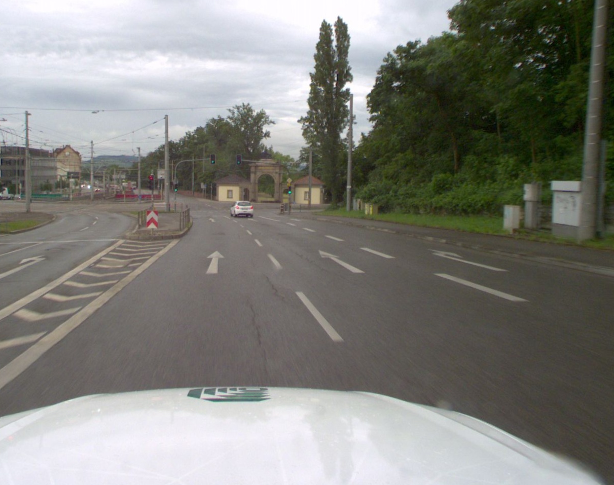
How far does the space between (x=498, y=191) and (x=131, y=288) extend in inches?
765

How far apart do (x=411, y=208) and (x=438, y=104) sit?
689 cm

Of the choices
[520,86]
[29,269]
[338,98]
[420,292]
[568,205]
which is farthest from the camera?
[338,98]

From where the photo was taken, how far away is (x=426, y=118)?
38078 mm

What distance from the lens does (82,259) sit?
43.1 feet

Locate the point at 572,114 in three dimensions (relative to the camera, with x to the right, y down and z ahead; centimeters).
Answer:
(1029, -511, 2142)

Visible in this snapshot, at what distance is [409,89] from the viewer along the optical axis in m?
31.5

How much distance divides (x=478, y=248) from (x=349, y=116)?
107ft

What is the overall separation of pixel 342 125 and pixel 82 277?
48.2 m

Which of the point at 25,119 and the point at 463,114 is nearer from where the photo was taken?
the point at 463,114

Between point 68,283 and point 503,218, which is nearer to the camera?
point 68,283

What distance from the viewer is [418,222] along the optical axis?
27.8 meters

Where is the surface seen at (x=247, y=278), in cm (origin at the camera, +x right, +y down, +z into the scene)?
(-126, 72, 998)

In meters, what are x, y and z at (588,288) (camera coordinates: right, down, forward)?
(4.65, 0.72, 9.46)

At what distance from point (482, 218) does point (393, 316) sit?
58.5 feet

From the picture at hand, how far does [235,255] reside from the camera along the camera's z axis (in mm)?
14163

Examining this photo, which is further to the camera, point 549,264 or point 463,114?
point 463,114

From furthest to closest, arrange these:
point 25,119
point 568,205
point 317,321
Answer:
1. point 25,119
2. point 568,205
3. point 317,321

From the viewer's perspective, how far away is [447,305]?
7709 mm

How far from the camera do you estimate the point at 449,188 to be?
99.2 ft

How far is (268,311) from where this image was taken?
23.2 ft

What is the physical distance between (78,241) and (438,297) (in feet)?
51.8

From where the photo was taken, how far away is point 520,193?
2202 cm
